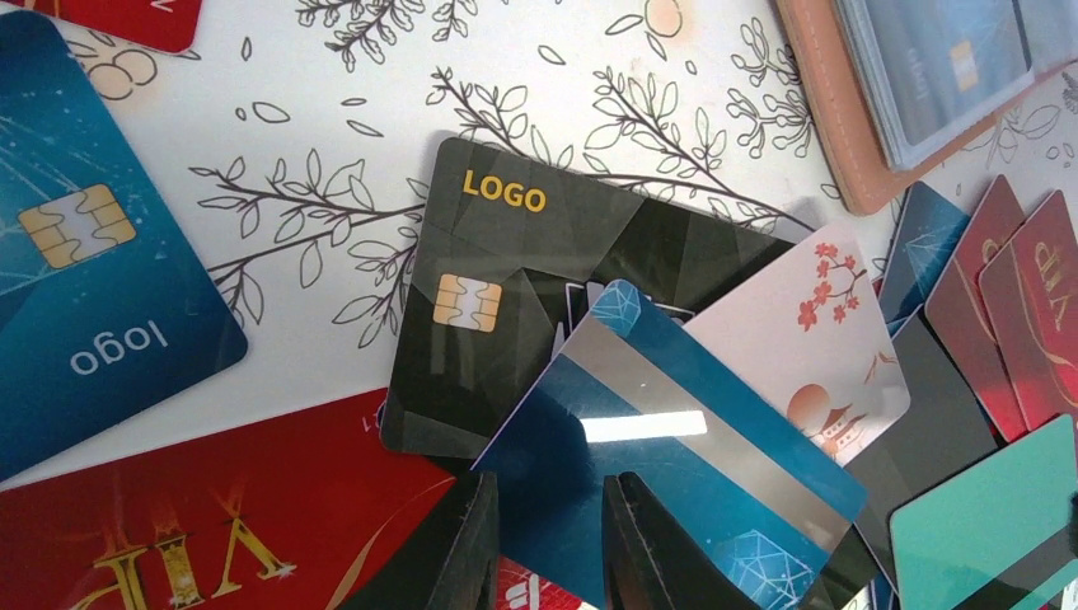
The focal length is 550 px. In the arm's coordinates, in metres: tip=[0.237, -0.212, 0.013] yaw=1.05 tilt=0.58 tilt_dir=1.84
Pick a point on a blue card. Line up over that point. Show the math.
Blue card: pixel (661, 445)
Spot straight below the gripper: (539, 491)
Offset right in the image ≈ 0.026 m
Offset up in the image ≈ 0.005 m
Image right, in the arm's axes = (cos(yaw), sin(yaw)) = (cos(1.05), sin(1.05)) = (0.498, 0.867)
Image up, in the arm's axes = (-sin(yaw), cos(yaw)) = (-0.867, 0.498)
Move = offset right * image right + offset up * image up = 0.026 * (0.498, 0.867) + 0.005 * (-0.867, 0.498) = (0.009, 0.025) m
New position = tip + move = (0.237, -0.212) + (0.009, 0.025) = (0.246, -0.187) m
Distance to move = sqrt(0.009^2 + 0.025^2) = 0.027 m
Lined up already (within 0.02 m)? 0.027 >= 0.02, so no
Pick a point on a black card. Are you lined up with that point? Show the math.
Black card: pixel (509, 292)
Spot straight below the gripper: (539, 491)
Offset right in the image ≈ -0.004 m
Offset up in the image ≈ 0.036 m
Image right, in the arm's axes = (cos(yaw), sin(yaw)) = (cos(1.05), sin(1.05)) = (0.498, 0.867)
Image up, in the arm's axes = (-sin(yaw), cos(yaw)) = (-0.867, 0.498)
Move = offset right * image right + offset up * image up = -0.004 * (0.498, 0.867) + 0.036 * (-0.867, 0.498) = (-0.033, 0.014) m
New position = tip + move = (0.237, -0.212) + (-0.033, 0.014) = (0.204, -0.198) m
Distance to move = sqrt((-0.033)^2 + 0.014^2) = 0.036 m
Lined up (within 0.02 m)? 0.036 >= 0.02, so no
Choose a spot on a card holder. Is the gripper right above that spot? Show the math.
Card holder: pixel (839, 127)
Spot straight below the gripper: (539, 491)
Offset right in the image ≈ 0.076 m
Offset up in the image ≈ 0.072 m
Image right, in the arm's axes = (cos(yaw), sin(yaw)) = (cos(1.05), sin(1.05)) = (0.498, 0.867)
Image up, in the arm's axes = (-sin(yaw), cos(yaw)) = (-0.867, 0.498)
Move = offset right * image right + offset up * image up = 0.076 * (0.498, 0.867) + 0.072 * (-0.867, 0.498) = (-0.025, 0.102) m
New position = tip + move = (0.237, -0.212) + (-0.025, 0.102) = (0.212, -0.110) m
Distance to move = sqrt((-0.025)^2 + 0.102^2) = 0.105 m
Lined up (within 0.02 m)? 0.105 >= 0.02, so no
